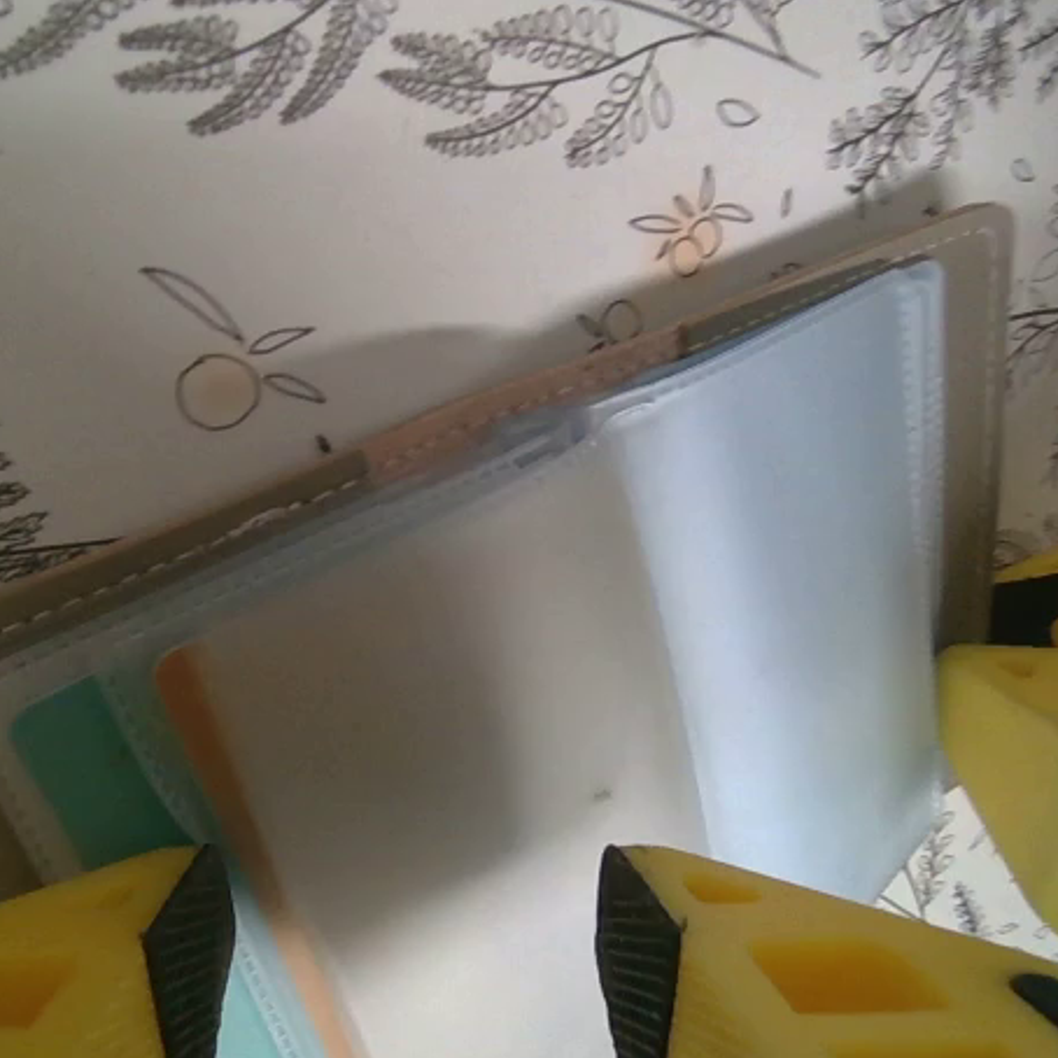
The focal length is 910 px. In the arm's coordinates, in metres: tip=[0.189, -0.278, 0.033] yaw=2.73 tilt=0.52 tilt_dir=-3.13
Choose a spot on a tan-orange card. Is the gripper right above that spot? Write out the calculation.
Tan-orange card: at (255, 774)
Spot straight below the gripper: (370, 840)
Offset right in the image ~ -0.012 m
Offset up in the image ~ 0.011 m
Image right, in the arm's axes = (cos(yaw), sin(yaw)) = (cos(2.73), sin(2.73)) = (-0.916, 0.400)
Image up, in the arm's axes = (-sin(yaw), cos(yaw)) = (-0.400, -0.916)
Move = offset right * image right + offset up * image up = -0.012 * (-0.916, 0.400) + 0.011 * (-0.400, -0.916) = (0.007, -0.015) m
Target = tip + move = (0.189, -0.278) + (0.007, -0.015) = (0.196, -0.293) m
Distance to move = sqrt(0.007**2 + (-0.015)**2) = 0.017 m
Lined up (within 0.02 m)? 0.017 < 0.02, so yes
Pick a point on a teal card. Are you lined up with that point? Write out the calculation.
Teal card: at (75, 777)
Spot straight below the gripper: (370, 840)
Offset right in the image ~ -0.030 m
Offset up in the image ~ 0.013 m
Image right, in the arm's axes = (cos(yaw), sin(yaw)) = (cos(2.73), sin(2.73)) = (-0.916, 0.400)
Image up, in the arm's axes = (-sin(yaw), cos(yaw)) = (-0.400, -0.916)
Move = offset right * image right + offset up * image up = -0.030 * (-0.916, 0.400) + 0.013 * (-0.400, -0.916) = (0.022, -0.024) m
Target = tip + move = (0.189, -0.278) + (0.022, -0.024) = (0.211, -0.302) m
Distance to move = sqrt(0.022**2 + (-0.024)**2) = 0.033 m
Lined up (within 0.02 m)? 0.033 >= 0.02, so no
